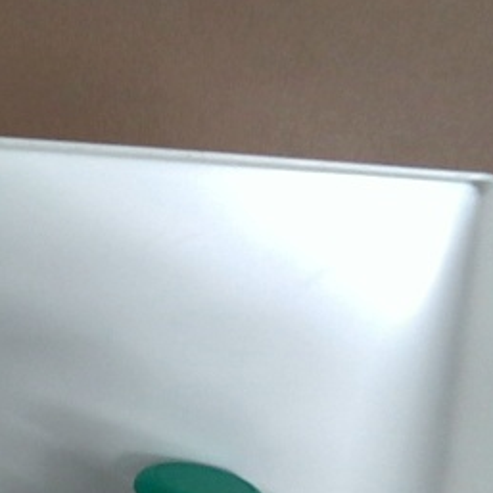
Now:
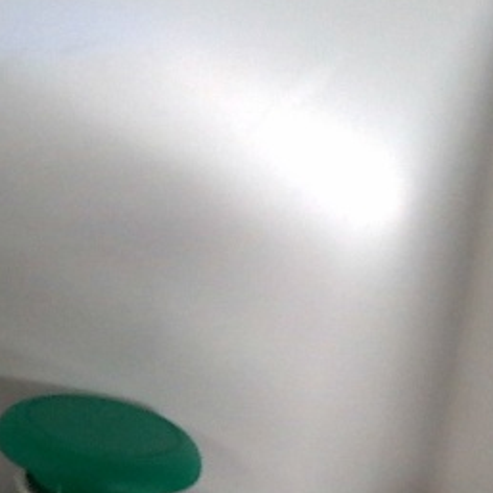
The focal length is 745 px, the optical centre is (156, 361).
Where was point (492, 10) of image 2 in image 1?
[461, 213]
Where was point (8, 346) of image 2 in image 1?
[136, 425]
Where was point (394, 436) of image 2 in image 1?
out of view
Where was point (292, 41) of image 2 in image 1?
[329, 232]
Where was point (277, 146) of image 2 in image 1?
[319, 297]
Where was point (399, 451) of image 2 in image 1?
out of view
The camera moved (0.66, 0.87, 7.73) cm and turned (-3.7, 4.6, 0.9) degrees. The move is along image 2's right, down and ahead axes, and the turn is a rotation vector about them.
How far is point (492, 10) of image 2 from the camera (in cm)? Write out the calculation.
Same point in image 1: (461, 213)
Lens distortion: small
With the camera's turn undone = (461, 213) rotated by (3.7, -4.6, -0.9) degrees = (395, 163)
Shift in y = 163 − 10 = 153 px
Pixels from centre = 163 − 361 = -198 px
Depth = (focal length × move down − pixels from centre × move ahead) ÷ shift = (745 × 0.87 − (-198) × 7.73) ÷ 153 = (648.15 − (-1530.54)) ÷ 153 = 2178.69 ÷ 153 = 14.2 cm
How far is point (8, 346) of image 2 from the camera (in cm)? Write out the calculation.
Same point in image 1: (136, 425)
Lens distortion: small
With the camera's turn undone = (136, 425) rotated by (3.7, -4.6, -0.9) degrees = (77, 378)
Shift in x = 77 − 8 = 69 px
Pixels from centre = 77 − 156 = -79 px
Depth = (focal length × move right − pixels from centre × move ahead) ÷ shift = (745 × 0.66 − (-79) × 7.73) ÷ 69 = (491.7 − (-610.67)) ÷ 69 = 1102.37 ÷ 69 = 16.0 cm
